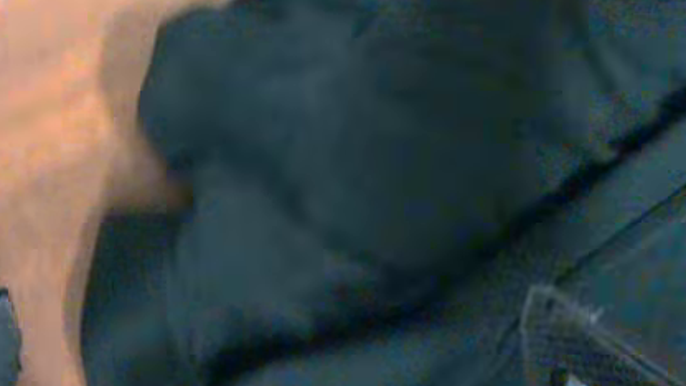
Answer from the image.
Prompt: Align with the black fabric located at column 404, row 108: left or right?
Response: For alignment with the black fabric located at column 404, row 108, the direction of travel is right.

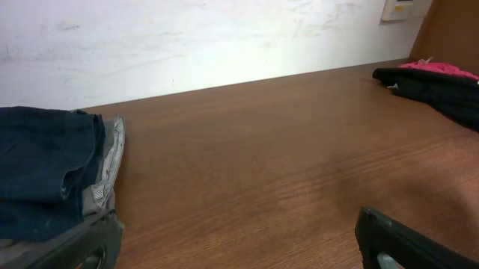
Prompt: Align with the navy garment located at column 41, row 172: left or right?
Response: For alignment with the navy garment located at column 41, row 172, the direction of travel is left.

